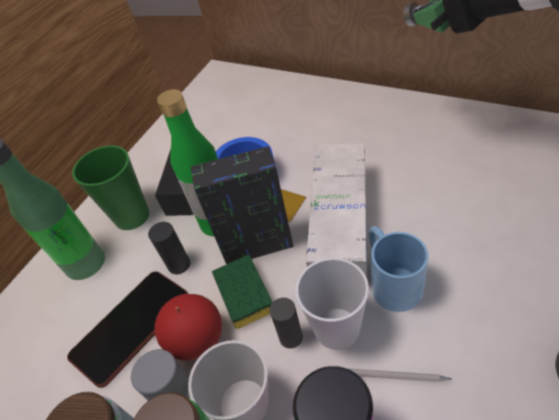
**Question:** From this vantage point, how far off is the phone at pixel (123, 331)?
**Answer:** 25.1 inches

**Question:** Identify whichever of the point at (241, 407) and the cup at pixel (116, 191) lies farther from the camera.
**Answer:** the cup at pixel (116, 191)

**Question:** Could you estimate how far the box at pixel (338, 204) is from the camera?
**Answer:** 25.4 inches

